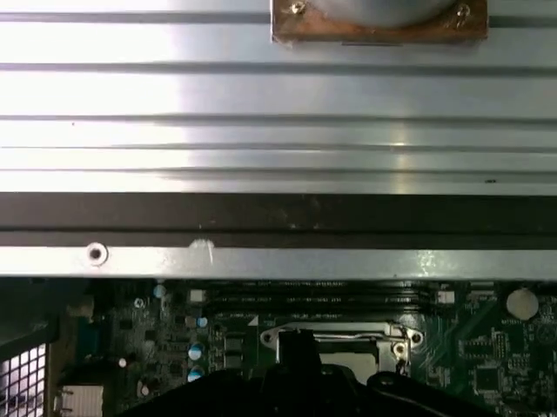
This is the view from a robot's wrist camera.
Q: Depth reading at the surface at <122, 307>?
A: The image puts the surface at <122, 307> at a depth of 21.9 cm.
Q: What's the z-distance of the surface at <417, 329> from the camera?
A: Relative to the camera, the surface at <417, 329> sits at a depth of 21.8 cm.
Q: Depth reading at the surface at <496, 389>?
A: The surface at <496, 389> lies at roughly 21.6 cm from the camera.
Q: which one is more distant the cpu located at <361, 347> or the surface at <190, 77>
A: When the cpu located at <361, 347> and the surface at <190, 77> are compared by camera distance, the farther is the surface at <190, 77>.
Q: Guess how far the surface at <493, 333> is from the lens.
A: From the viewpoint of this photo, the surface at <493, 333> is 21.9 cm away.
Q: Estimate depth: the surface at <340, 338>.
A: The surface at <340, 338> has a depth from the camera of 21.4 cm.
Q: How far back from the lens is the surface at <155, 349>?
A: From where the picture was taken, the surface at <155, 349> is about 21.7 cm away.
